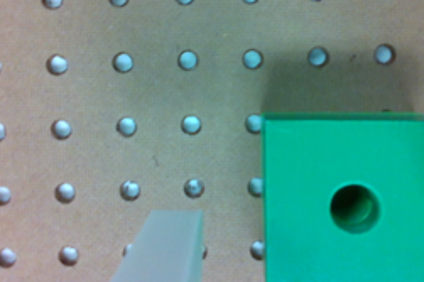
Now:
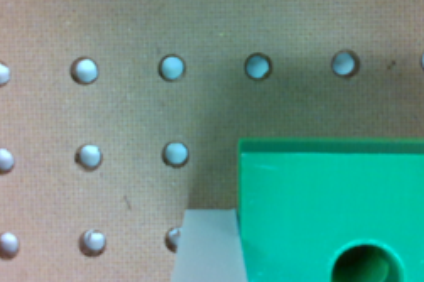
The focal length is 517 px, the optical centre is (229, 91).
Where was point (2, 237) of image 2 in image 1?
[61, 186]
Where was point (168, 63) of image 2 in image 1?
[185, 56]
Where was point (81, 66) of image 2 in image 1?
[120, 59]
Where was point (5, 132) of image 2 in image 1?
[64, 108]
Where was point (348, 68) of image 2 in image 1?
[321, 60]
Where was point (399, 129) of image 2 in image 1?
[358, 105]
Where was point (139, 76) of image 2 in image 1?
[163, 67]
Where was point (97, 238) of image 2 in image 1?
[133, 187]
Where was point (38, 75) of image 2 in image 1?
[88, 66]
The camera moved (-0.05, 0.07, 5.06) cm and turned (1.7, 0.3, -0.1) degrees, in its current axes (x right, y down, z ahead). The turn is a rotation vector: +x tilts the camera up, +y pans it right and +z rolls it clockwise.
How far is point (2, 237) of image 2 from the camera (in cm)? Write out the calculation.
In image 1: (61, 186)
Lens distortion: small
Without the rotation = (61, 186) rotated by (-1.7, -0.3, 0.1) degrees = (57, 202)
Shift in x = 57 − 2 = 55 px
Pixels from centre = 57 − 229 = -172 px
Depth = (focal length × move right − pixels from centre × move ahead) / shift = (517 × (-0.05) − (-172) × 5.06) / 55 = (-25.85 − (-870.32)) / 55 = 844.47 / 55 = 15.4 cm
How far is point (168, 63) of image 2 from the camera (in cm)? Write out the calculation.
In image 1: (185, 56)
Lens distortion: small
Without the rotation = (185, 56) rotated by (-1.7, -0.3, 0.1) degrees = (182, 71)
Shift in x = 182 − 168 = 14 px
Pixels from centre = 182 − 229 = -47 px
Depth = (focal length × move right − pixels from centre × move ahead) / shift = (517 × (-0.05) − (-47) × 5.06) / 14 = (-25.85 − (-237.82)) / 14 = 211.97 / 14 = 15.1 cm
